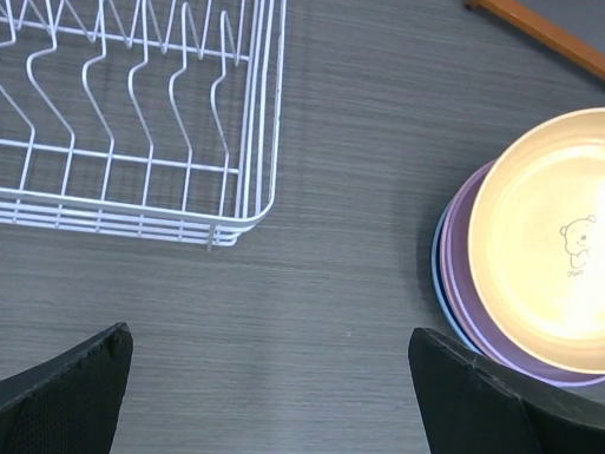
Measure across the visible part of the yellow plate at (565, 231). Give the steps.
True size ≈ 18.5 cm
Opposite edges: (564, 114), (564, 368)
Apparent size = 368 − 114 = 254 px
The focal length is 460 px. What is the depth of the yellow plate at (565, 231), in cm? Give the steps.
Depth = focal length × true size ÷ apparent size = 460 × 18.5 ÷ 254 = 33.5 cm
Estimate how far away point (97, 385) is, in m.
0.120
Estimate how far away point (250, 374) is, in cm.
35.9
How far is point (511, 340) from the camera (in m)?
0.341
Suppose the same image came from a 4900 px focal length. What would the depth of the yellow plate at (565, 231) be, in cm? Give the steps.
Depth = focal length × true size ÷ apparent size = 4900 × 18.5 ÷ 254 = 356.9 cm
